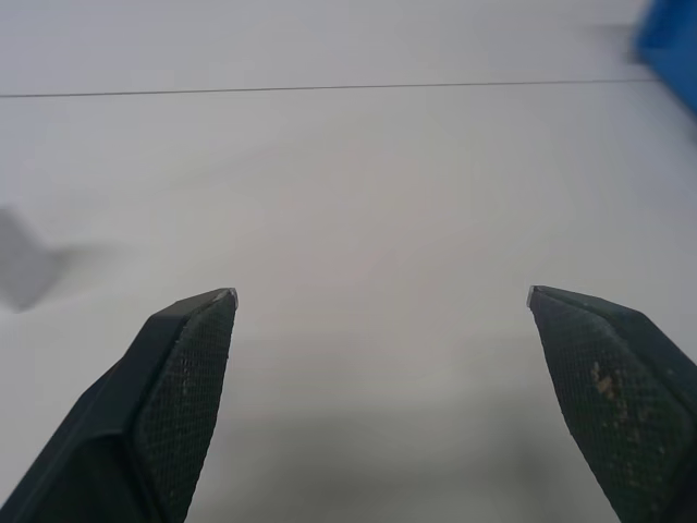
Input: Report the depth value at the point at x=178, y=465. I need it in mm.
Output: about 67 mm
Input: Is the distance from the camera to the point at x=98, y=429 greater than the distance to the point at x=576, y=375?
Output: no
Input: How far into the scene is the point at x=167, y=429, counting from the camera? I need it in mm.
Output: about 64 mm
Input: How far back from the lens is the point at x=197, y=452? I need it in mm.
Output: about 75 mm
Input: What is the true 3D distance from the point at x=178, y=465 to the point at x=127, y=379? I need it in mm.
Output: about 17 mm
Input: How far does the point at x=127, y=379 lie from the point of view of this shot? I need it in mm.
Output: about 62 mm
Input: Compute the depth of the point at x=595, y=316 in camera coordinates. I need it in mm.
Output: about 75 mm
